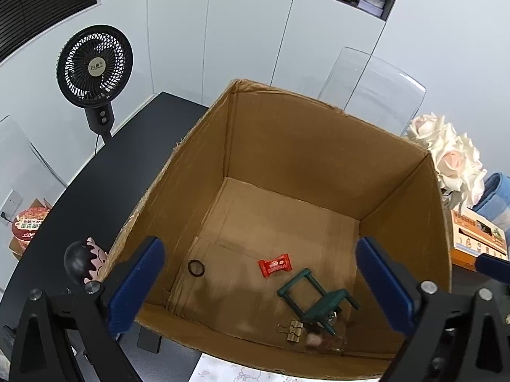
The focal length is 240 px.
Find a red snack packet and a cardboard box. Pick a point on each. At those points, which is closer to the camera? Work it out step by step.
Red snack packet: at (281, 263), depth ~ 33.9 cm
Cardboard box: at (274, 171), depth ~ 38.8 cm
Comparison: 33.9 < 38.8
Closer: red snack packet
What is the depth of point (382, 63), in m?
0.834
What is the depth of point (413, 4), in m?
0.646
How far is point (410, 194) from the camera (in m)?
0.286
